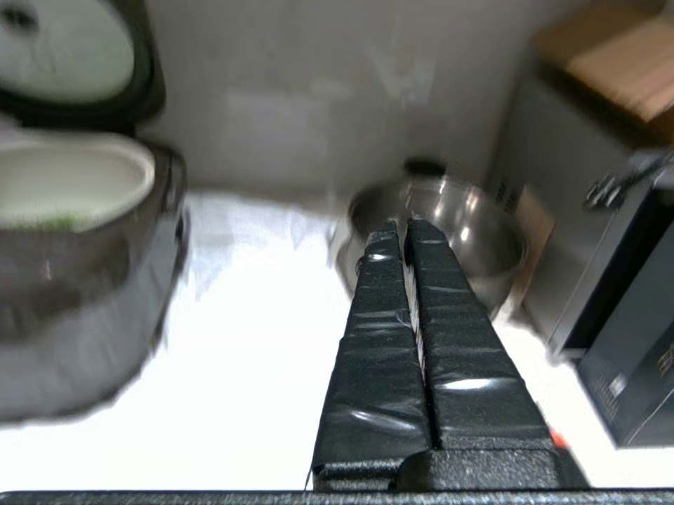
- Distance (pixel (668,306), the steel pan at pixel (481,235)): 29.1 centimetres.
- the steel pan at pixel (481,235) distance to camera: 67.6 centimetres.
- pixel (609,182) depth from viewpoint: 44.7 centimetres.
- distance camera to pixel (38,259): 36.9 centimetres.
